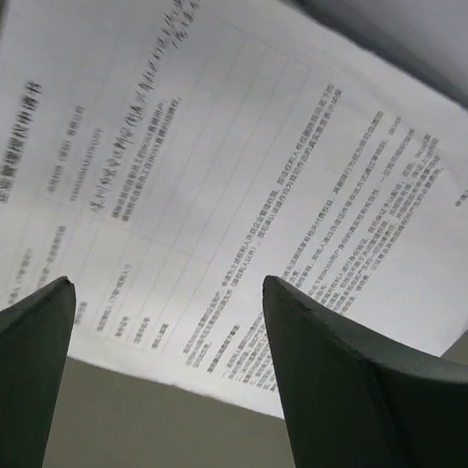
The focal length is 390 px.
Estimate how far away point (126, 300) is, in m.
0.22
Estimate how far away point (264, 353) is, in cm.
23.9
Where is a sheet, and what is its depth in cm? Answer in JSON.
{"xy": [179, 144], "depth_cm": 18.6}
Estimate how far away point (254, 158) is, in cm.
19.2
